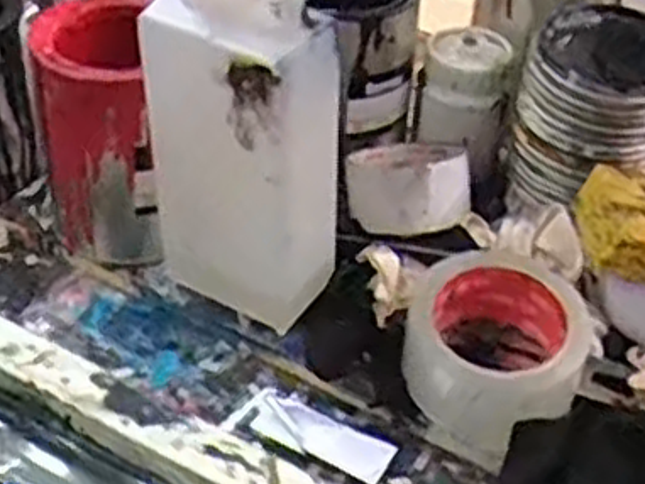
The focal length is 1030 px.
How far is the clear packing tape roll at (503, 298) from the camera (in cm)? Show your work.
Edges: (498, 250), (498, 459)
Real span ≈ 12.1 cm
Apparent span = 459 - 250 = 209 px
Distance from the camera = focal length · real span / apparent span = 1030 · 12.1 / 209 = 59.6 cm
